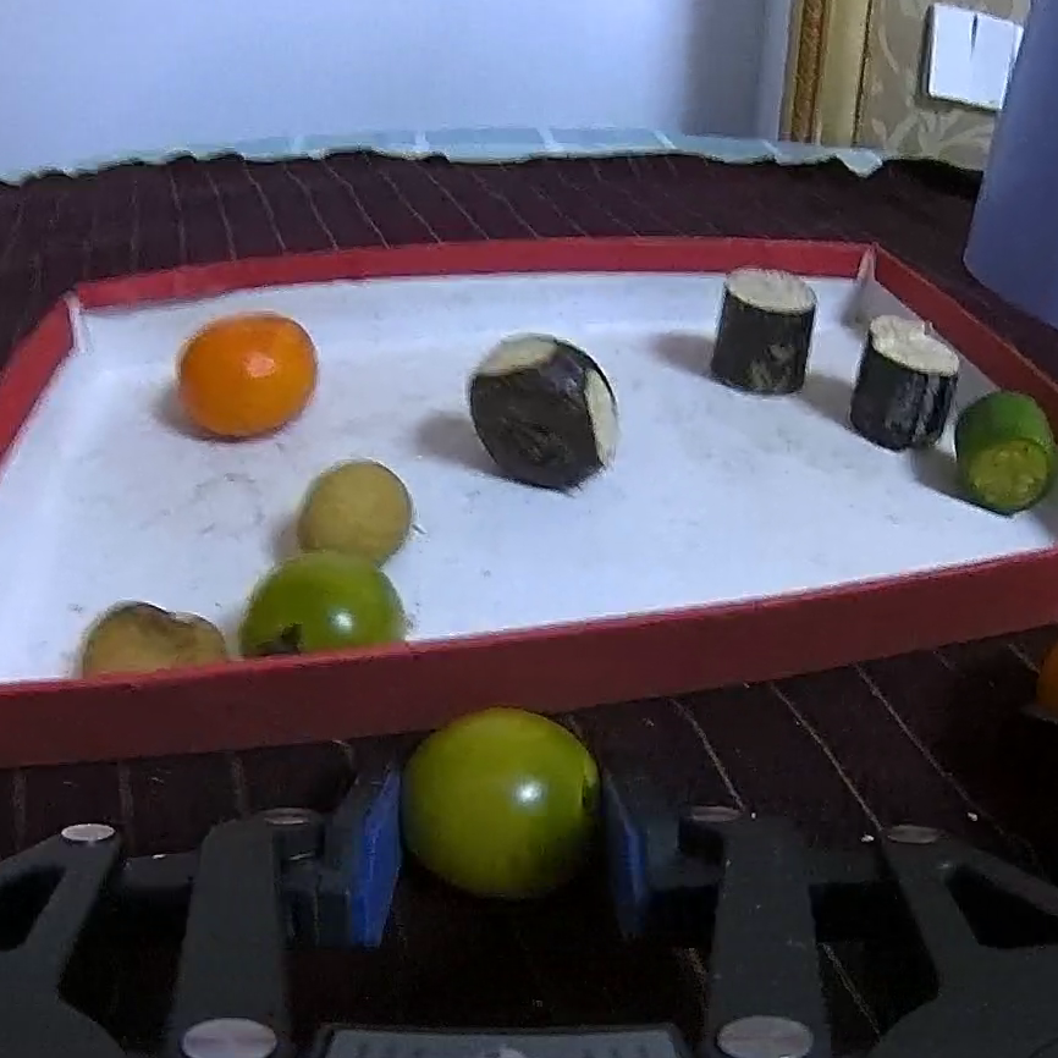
The shallow red cardboard tray located at (569, 651) lies, in relation to the glossy green fruit located at (323, 604), on the right side of it in the image.
If the dark-skinned cylinder chunk were picked up and set down at the glossy green fruit located at (323, 604), it would have traveled across the image to the left.
The answer for where the dark-skinned cylinder chunk is vertically in the image relative to the shallow red cardboard tray located at (569, 651) is up.
